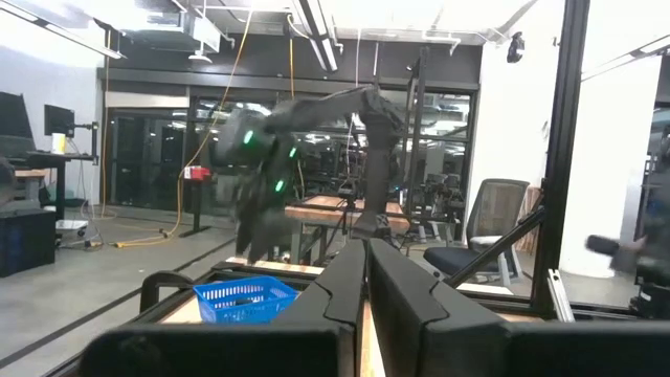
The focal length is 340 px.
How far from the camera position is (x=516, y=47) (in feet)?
11.577

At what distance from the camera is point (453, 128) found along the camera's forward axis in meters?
3.774

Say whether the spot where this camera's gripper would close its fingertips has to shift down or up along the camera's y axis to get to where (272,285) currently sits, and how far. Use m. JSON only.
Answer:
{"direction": "down", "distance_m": 0.166}

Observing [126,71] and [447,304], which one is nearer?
[447,304]

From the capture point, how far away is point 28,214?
111.96 inches

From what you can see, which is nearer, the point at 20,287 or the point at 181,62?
the point at 20,287

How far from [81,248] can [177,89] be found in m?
2.095

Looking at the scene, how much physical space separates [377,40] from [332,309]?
4445mm

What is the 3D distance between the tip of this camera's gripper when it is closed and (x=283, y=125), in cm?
45.4

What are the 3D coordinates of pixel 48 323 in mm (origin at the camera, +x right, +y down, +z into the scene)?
(-1756, 799, 2038)

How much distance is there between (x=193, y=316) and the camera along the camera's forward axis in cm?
59.2

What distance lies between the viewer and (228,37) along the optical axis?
4.184 meters

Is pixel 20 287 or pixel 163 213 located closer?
pixel 20 287

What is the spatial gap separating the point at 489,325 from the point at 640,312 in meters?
0.899

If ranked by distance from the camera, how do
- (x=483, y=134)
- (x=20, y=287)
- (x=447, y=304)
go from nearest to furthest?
(x=447, y=304), (x=20, y=287), (x=483, y=134)

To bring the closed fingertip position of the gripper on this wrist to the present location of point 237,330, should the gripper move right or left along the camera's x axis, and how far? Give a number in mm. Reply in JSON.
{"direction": "left", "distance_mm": 20}

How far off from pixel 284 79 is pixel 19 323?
10.681ft

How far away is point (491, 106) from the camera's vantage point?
3.639m

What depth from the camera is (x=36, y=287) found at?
2.497m

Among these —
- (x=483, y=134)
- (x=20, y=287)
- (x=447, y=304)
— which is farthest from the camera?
(x=483, y=134)

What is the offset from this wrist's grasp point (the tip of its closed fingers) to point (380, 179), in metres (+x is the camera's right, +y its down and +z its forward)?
(0.083, -0.045, 0.630)

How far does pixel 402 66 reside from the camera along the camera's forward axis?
3996mm

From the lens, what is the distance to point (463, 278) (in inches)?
28.70

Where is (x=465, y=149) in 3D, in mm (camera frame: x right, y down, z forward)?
(1417, -470, 3753)

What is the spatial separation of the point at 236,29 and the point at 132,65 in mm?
1384

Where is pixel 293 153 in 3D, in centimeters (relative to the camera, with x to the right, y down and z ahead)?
(-7.3, -6.3, 56.4)

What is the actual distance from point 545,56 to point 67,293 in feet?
15.722
